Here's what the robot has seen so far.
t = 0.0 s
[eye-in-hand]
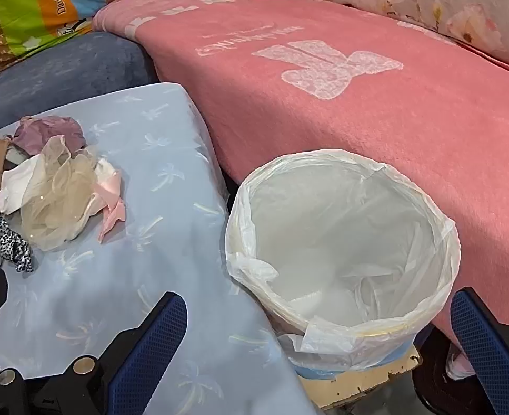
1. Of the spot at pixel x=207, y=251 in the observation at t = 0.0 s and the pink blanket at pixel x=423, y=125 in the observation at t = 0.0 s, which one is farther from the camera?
the pink blanket at pixel x=423, y=125 in the observation at t = 0.0 s
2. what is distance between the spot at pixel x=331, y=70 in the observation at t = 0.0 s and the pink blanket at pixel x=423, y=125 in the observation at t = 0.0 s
20.6 cm
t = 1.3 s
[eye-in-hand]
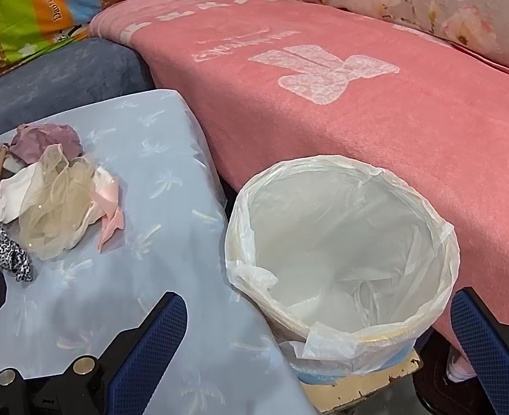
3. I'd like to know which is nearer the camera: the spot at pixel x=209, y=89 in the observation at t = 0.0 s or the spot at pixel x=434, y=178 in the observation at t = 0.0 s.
the spot at pixel x=434, y=178 in the observation at t = 0.0 s
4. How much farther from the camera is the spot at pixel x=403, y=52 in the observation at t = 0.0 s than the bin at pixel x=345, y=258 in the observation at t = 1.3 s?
12.5 cm
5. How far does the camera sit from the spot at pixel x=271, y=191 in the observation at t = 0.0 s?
41.1 cm
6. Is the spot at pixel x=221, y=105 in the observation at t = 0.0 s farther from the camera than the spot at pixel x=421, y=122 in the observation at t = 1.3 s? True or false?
true
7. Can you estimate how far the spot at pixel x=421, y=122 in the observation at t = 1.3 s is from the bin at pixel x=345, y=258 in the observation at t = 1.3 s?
25.2 cm
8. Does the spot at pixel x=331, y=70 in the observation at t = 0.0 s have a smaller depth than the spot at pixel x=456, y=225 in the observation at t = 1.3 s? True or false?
false
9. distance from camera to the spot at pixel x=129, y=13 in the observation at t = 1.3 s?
90.3 cm
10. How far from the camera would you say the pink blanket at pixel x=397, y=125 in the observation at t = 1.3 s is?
43.9 cm
